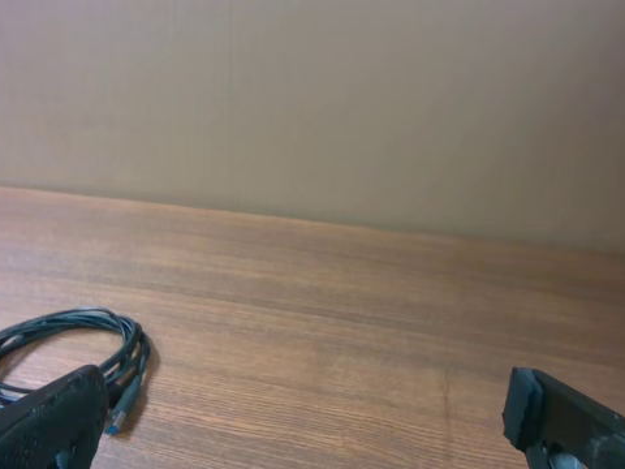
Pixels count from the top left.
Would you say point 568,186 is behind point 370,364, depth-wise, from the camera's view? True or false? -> True
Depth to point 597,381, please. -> 36.4 cm
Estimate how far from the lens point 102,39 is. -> 58.7 cm
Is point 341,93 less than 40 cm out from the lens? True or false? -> False
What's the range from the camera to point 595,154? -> 55.3 cm
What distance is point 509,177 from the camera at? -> 58.3 cm
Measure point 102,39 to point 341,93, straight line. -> 34.5 cm
